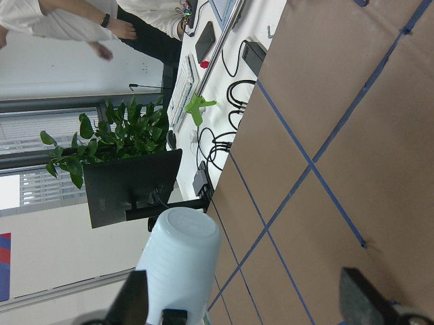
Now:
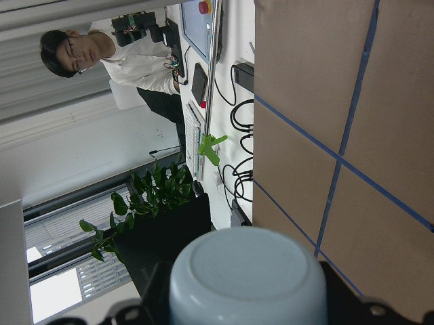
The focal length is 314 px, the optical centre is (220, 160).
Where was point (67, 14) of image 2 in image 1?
out of view
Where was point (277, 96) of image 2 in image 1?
[277, 90]
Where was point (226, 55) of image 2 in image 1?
[241, 27]
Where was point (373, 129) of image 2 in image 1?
[347, 152]
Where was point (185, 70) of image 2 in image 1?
[195, 23]
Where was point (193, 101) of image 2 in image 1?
[194, 56]
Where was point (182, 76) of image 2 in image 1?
[190, 27]
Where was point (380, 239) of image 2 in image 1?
[320, 238]
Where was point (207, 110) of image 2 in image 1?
[207, 73]
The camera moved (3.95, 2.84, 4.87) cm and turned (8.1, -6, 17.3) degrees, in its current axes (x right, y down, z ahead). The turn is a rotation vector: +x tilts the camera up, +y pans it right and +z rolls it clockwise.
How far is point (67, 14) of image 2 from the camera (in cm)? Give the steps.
Same point in image 1: out of view, so can't triangulate
Estimated depth ≈ 38.2 cm
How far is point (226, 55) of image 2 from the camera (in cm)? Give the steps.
Same point in image 1: (241, 27)
Lens distortion: small
Without the rotation = (241, 27) rotated by (-8.1, 6, -17.3) degrees = (240, 71)
Parallax in y = 71 − 55 = 16 px
Pixels from centre = 71 − 160 = -89 px
Depth = (focal length × move down − pixels from centre × move ahead) / parallax = (314 × 2.84 − (-89) × 4.87) / 16 = (891.76 − (-433.43)) / 16 = 1325.19 / 16 = 82.8 cm
